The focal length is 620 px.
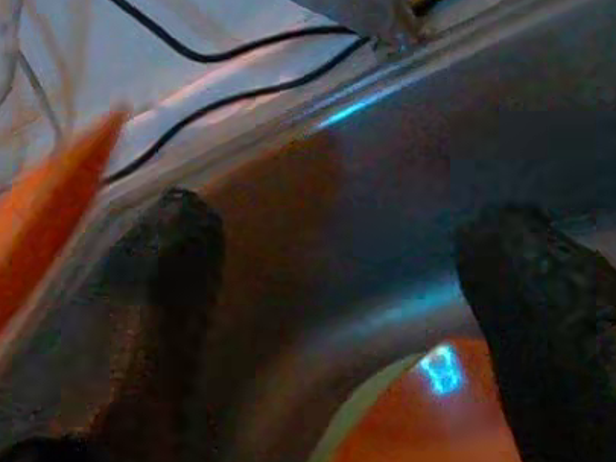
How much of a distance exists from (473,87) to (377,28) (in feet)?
0.228

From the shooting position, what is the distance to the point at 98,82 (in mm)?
480

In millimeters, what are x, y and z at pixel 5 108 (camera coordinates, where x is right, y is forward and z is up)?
(-251, 491, 102)

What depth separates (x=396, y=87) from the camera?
37.5 centimetres

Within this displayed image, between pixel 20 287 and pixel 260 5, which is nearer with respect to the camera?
pixel 20 287

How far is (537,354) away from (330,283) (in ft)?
1.185

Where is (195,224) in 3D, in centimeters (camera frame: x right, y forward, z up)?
(-1.7, 9.1, 0.1)

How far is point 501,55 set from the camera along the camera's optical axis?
35.6 centimetres

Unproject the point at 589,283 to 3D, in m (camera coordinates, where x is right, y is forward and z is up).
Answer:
(0.034, 0.074, -0.006)

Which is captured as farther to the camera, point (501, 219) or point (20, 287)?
point (20, 287)

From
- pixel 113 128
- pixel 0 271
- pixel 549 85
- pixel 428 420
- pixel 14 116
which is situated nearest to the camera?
pixel 0 271

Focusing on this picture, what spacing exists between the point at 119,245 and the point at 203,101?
413 millimetres

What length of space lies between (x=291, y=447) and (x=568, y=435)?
14.33 inches

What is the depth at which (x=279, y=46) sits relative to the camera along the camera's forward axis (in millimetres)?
448

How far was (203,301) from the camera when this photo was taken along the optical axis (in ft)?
0.288

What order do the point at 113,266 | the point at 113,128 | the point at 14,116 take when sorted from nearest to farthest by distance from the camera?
the point at 113,266
the point at 113,128
the point at 14,116

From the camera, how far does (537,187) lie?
39.3cm

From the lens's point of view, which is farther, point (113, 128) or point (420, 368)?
point (420, 368)

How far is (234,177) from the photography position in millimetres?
409

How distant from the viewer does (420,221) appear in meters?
0.413

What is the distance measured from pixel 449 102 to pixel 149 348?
0.336 meters

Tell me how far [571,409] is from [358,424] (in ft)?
0.866

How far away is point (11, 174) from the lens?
53.1 centimetres
